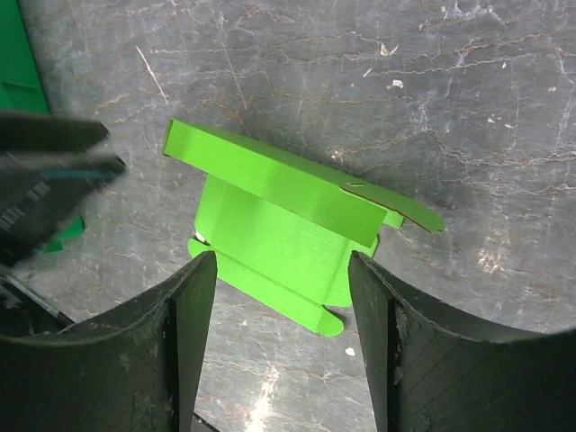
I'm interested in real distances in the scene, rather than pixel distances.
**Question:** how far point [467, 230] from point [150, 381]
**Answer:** 21.7 cm.

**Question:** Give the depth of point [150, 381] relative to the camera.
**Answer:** 7.6 cm.

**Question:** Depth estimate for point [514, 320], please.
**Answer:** 22.4 cm.

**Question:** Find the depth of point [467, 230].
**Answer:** 23.1 cm.

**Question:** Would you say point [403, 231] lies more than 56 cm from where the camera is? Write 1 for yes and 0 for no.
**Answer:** 0

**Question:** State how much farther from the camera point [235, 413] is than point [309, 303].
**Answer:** 4.9 cm.

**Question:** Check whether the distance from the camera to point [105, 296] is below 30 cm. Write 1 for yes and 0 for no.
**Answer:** 0

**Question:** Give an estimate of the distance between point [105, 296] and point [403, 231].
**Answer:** 33.8 cm.

